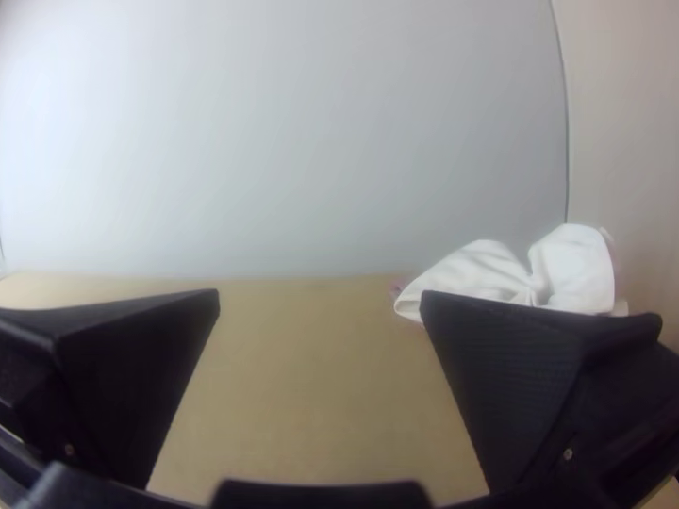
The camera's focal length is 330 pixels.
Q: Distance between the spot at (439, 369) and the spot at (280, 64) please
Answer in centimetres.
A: The segment joining the spot at (439, 369) and the spot at (280, 64) has a length of 61 cm.
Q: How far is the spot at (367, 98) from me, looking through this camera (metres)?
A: The spot at (367, 98) is at a depth of 0.59 m.
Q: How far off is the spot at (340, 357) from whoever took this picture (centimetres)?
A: From the lens, the spot at (340, 357) is about 36 cm away.
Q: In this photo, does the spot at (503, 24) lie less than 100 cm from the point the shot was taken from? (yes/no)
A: yes
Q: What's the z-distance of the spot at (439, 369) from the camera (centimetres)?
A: From where the picture was taken, the spot at (439, 369) is about 32 cm away.
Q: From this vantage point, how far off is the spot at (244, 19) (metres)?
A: Seen from the camera, the spot at (244, 19) lies at a depth of 0.53 m.
